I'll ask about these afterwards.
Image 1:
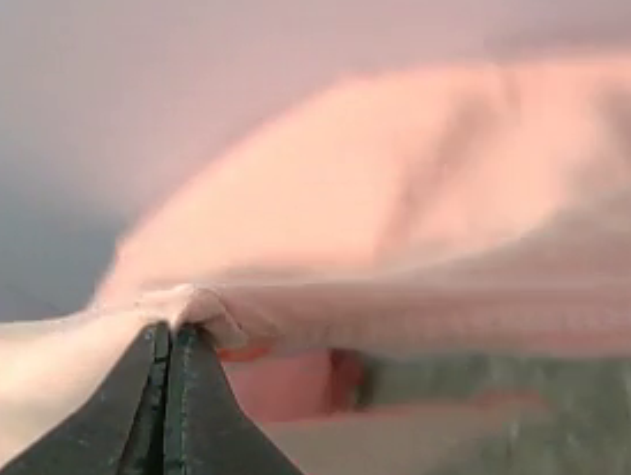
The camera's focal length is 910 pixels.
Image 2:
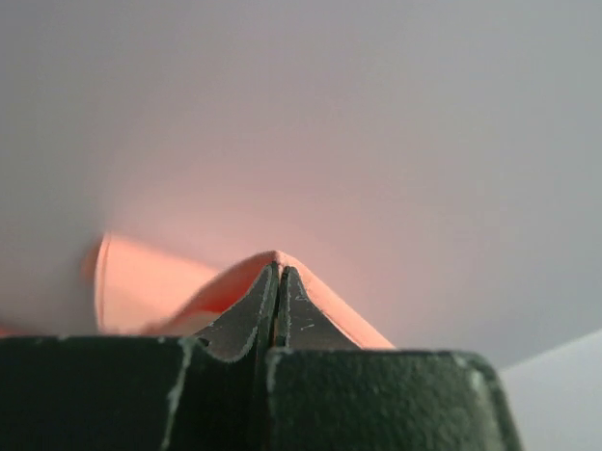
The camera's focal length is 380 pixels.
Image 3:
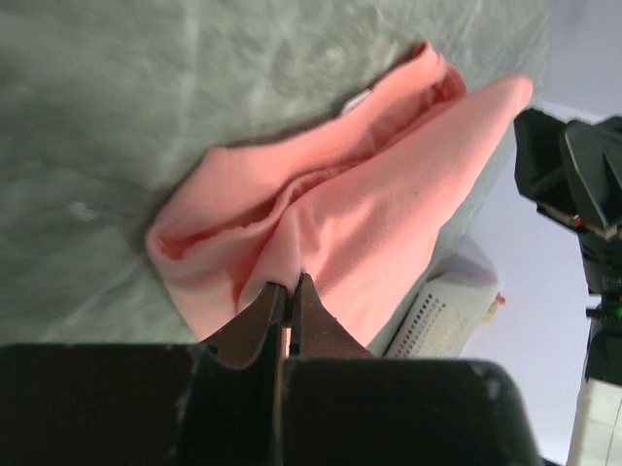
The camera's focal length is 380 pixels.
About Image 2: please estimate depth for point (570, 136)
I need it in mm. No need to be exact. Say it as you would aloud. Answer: four hundred six millimetres
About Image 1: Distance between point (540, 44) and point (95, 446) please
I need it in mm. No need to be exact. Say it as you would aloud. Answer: four hundred fifty millimetres
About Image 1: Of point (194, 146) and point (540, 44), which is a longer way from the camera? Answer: point (194, 146)
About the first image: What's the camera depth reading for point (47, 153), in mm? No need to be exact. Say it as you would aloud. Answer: seven hundred eighteen millimetres
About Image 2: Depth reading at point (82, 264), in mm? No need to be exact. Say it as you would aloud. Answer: four hundred twenty millimetres
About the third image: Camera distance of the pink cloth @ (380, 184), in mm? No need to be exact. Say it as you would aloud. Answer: one hundred sixty-nine millimetres
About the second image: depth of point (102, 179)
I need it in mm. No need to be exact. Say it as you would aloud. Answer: three hundred forty-five millimetres
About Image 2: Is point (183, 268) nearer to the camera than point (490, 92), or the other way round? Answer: point (490, 92)
